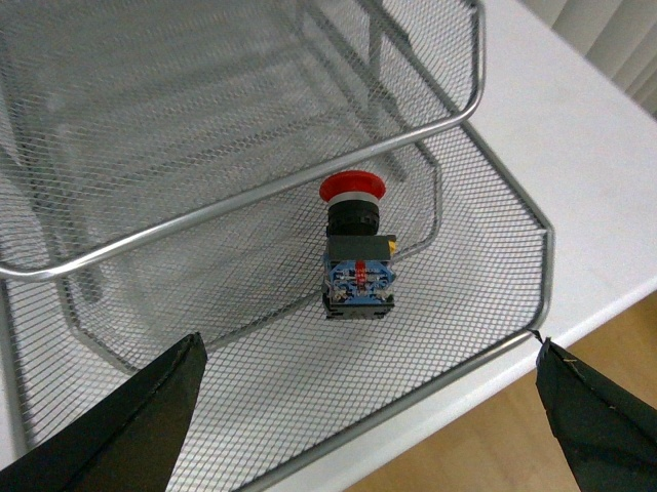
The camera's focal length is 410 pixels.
Prompt: For this image, determine the depth of pixel (610, 368). [inches]
Response: 40.1

Prompt: If I'm looking through this camera, how far away is the button @ (355, 251) (inches)?
Response: 8.6

Prompt: What's the camera depth reading for pixel (603, 296) (inches)?
Response: 13.6

Prompt: What's the z-distance of pixel (581, 163) from the camera (inches)?
Response: 16.0

